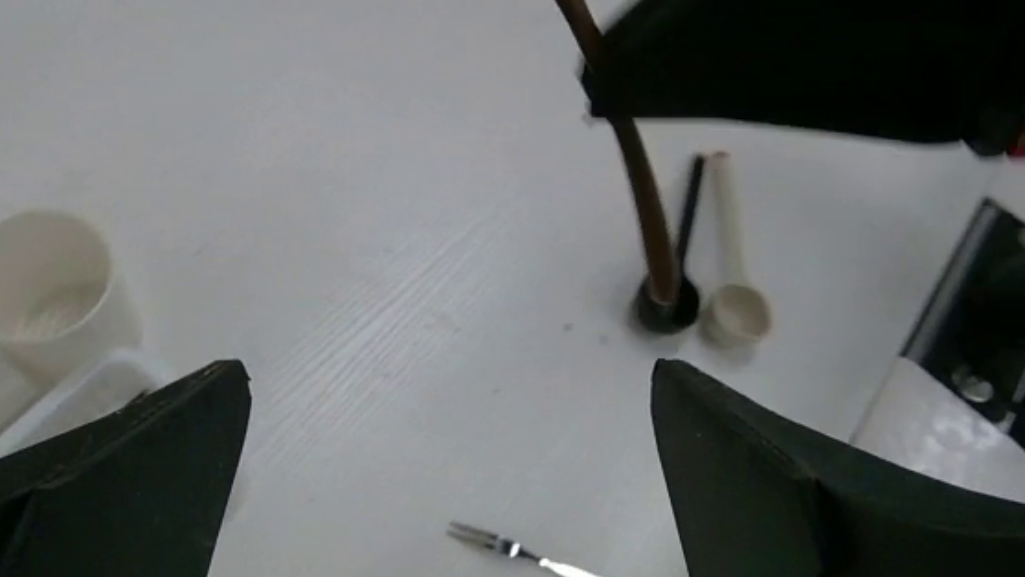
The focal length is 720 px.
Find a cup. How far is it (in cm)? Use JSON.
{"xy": [39, 291], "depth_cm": 42.9}
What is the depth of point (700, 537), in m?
0.117
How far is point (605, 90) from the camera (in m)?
0.174
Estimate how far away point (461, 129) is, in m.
0.554
